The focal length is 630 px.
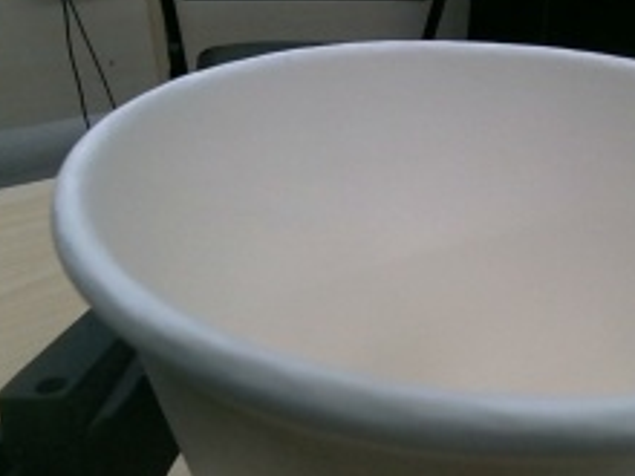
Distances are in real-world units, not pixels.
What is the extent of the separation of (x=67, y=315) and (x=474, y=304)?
23.6 cm

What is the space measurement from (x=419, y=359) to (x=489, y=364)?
0.013 metres

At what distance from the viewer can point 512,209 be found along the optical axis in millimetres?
99

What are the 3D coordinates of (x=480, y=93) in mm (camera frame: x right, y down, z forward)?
(26, -22, 96)

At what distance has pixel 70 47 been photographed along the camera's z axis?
140.8cm

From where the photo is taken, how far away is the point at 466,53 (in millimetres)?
97

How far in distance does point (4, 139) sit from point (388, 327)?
4.934ft

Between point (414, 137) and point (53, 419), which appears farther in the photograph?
point (414, 137)

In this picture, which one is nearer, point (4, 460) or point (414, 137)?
point (4, 460)

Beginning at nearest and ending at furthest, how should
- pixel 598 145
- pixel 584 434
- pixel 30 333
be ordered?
pixel 584 434 < pixel 598 145 < pixel 30 333

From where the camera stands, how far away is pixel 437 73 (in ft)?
0.317

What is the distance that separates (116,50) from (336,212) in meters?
1.483

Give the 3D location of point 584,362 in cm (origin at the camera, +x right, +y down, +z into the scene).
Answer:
(4.2, 2.0, 9.4)

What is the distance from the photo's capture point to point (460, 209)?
0.332ft

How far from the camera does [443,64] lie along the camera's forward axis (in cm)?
9.7

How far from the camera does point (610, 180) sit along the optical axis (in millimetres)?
91

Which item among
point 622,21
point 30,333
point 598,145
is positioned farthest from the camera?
point 622,21

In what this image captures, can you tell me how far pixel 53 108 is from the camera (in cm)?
146.1

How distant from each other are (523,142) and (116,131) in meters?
0.059

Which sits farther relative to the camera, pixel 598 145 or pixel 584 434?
pixel 598 145

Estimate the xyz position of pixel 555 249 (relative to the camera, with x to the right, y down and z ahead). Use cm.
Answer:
(3.8, 0.2, 9.7)

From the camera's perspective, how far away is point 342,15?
1.553 meters

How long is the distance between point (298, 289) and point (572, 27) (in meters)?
1.566
